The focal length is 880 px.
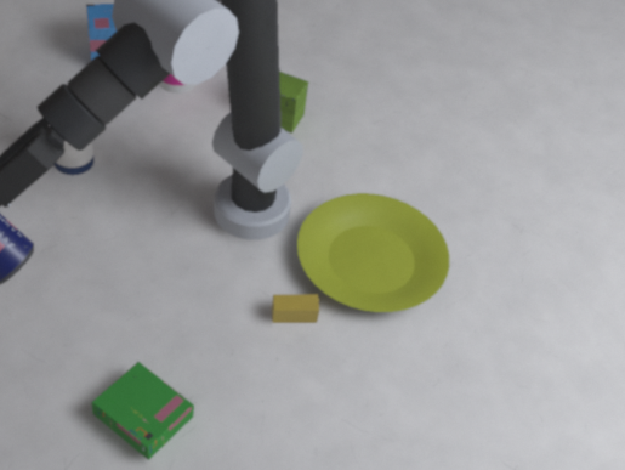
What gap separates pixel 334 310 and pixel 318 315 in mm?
35

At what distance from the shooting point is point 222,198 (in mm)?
1178

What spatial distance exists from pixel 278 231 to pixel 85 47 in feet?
1.579

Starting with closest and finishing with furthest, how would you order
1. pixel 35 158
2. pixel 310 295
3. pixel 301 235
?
pixel 35 158
pixel 310 295
pixel 301 235

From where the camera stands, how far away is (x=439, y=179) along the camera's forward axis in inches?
51.18

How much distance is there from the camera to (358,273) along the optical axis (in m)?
1.159

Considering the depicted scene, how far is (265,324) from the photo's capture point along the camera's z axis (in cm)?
109.4

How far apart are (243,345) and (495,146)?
1.785 ft

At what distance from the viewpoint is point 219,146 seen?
1.110 metres

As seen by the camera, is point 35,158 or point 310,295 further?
point 310,295

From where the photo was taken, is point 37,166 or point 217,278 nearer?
point 37,166

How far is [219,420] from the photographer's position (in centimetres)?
100.2

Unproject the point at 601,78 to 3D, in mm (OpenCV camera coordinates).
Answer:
(506, -274, 1513)

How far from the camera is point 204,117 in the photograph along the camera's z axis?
133.1 centimetres

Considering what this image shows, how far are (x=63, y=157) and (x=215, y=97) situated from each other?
10.62 inches

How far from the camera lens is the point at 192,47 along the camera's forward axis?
30.85 inches

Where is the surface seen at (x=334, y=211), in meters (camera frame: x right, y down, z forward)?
(0.030, -0.032, 1.210)

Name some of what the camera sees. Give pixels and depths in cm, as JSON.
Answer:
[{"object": "box", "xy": [143, 409], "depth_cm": 97.1}, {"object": "block", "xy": [295, 309], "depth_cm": 108.1}, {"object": "plate", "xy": [373, 253], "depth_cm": 118.5}]
